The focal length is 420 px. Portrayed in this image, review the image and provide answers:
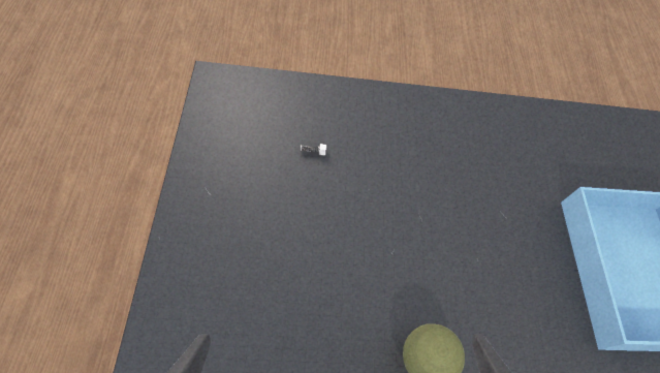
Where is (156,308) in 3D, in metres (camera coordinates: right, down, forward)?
(-0.168, 0.119, 0.416)

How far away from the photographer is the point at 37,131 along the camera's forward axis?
1.293 metres

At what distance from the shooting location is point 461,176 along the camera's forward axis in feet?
1.707

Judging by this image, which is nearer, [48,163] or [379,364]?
[379,364]

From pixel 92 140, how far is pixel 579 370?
4.391 feet

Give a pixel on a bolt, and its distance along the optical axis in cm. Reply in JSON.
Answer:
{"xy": [315, 149], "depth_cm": 51.1}

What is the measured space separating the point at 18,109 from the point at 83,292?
640 millimetres

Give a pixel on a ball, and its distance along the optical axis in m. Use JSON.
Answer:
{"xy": [434, 355], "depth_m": 0.360}

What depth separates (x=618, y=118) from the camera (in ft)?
1.939

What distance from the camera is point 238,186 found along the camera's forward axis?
0.488 metres

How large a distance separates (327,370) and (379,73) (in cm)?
127.8

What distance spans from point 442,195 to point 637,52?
1755mm

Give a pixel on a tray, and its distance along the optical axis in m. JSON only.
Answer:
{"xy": [646, 273], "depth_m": 0.472}

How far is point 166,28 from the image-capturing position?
60.64 inches

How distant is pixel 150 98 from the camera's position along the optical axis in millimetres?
1385

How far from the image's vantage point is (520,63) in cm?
161.6

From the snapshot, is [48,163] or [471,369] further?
[48,163]

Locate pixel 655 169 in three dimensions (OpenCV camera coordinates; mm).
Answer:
(440, -22, 551)

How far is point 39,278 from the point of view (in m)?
1.087
